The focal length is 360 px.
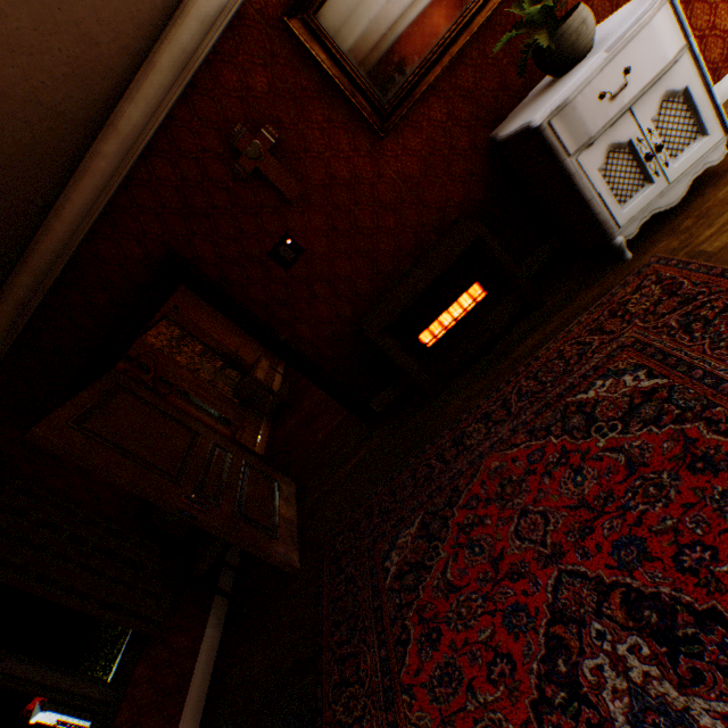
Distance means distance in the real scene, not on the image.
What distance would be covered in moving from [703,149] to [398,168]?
1987mm

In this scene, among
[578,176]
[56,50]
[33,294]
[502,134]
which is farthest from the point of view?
[33,294]

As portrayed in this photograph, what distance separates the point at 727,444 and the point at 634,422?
0.36 m

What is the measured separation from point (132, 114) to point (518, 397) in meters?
3.32

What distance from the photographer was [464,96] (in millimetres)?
2740

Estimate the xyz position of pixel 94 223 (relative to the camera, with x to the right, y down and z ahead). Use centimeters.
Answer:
(-211, -110, 286)

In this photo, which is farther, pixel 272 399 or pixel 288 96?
pixel 272 399

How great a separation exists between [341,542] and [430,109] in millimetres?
3446

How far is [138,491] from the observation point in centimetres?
266

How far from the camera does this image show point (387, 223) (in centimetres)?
307

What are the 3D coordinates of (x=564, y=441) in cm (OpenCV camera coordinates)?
(113, 44, 204)

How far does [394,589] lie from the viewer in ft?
7.41

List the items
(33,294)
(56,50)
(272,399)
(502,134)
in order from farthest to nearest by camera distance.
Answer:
1. (272,399)
2. (33,294)
3. (502,134)
4. (56,50)

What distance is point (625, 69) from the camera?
6.79 ft

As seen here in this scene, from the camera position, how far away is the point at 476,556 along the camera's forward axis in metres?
1.99

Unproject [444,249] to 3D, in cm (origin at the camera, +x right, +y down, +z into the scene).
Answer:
(63, -89, 284)

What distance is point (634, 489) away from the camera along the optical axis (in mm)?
1632

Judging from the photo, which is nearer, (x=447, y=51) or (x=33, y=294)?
(x=447, y=51)

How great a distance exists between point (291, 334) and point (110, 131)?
1.94 metres

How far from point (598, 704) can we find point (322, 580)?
1.97 metres

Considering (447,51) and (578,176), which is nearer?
(578,176)

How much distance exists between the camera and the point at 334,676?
2176mm

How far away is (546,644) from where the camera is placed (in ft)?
4.98
